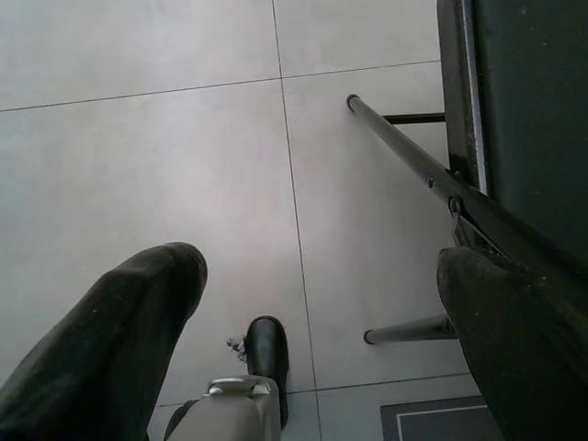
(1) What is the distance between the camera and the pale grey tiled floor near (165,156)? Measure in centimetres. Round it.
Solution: 70 centimeters
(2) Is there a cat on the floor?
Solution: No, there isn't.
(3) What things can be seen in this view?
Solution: A tiled floor, a dark table with metal legs, a black shoe, a dark mat and two dark gripper fingers.
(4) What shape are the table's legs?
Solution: Long, thin and round like tubes
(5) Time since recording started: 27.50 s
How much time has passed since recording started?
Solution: 27.50 s have passed since recording started.
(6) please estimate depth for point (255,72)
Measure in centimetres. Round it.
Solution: 71 centimeters
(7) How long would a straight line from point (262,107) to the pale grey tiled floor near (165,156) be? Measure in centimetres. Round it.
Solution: 20 centimeters
